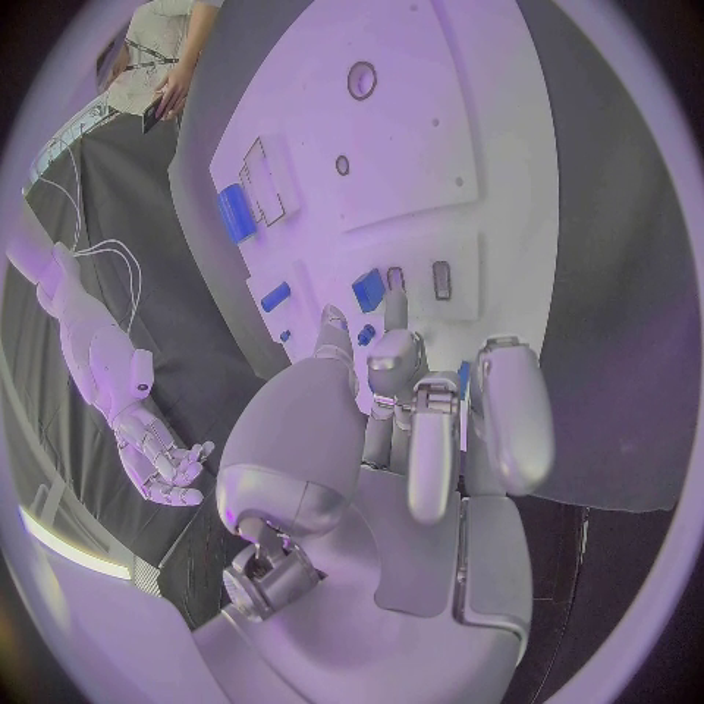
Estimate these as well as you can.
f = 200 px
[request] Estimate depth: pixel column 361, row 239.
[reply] roughly 15.7 cm
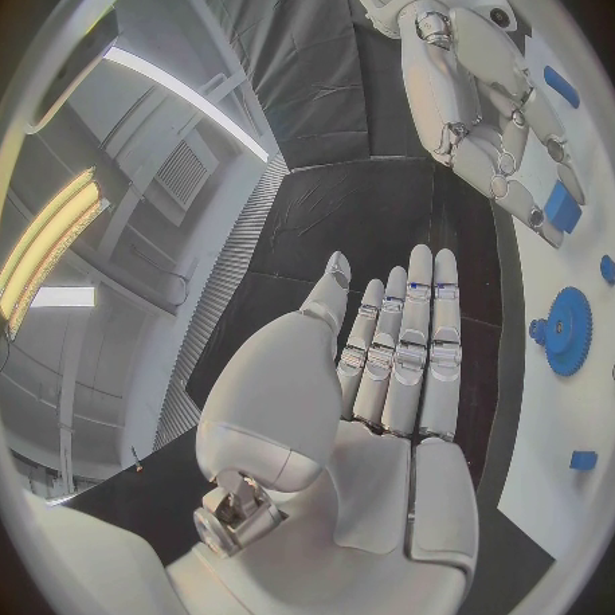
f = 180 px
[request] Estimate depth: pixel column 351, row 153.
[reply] roughly 106.7 cm
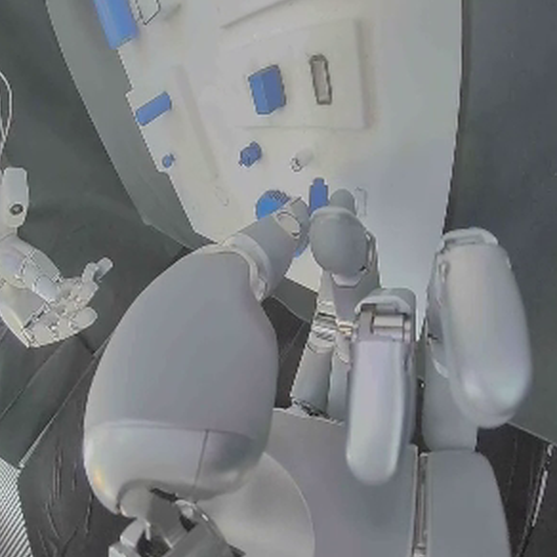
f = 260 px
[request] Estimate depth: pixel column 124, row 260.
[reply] roughly 123.5 cm
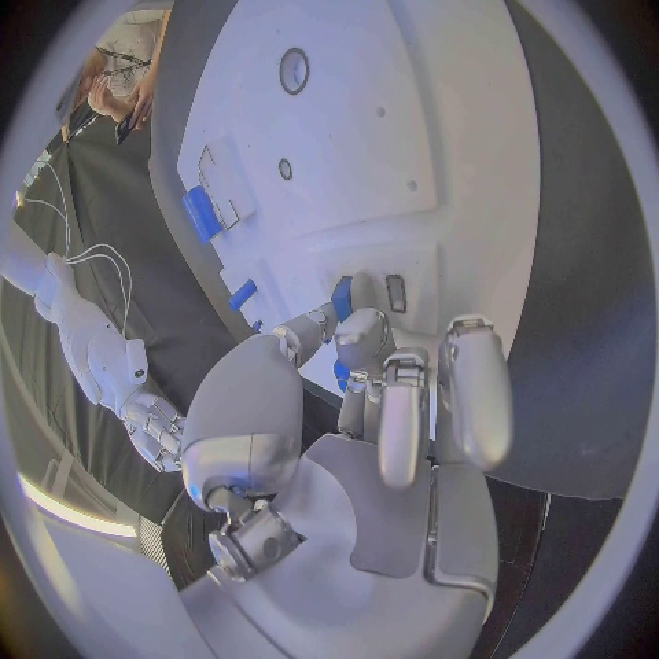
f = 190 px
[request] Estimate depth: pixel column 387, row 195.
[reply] roughly 8.2 cm
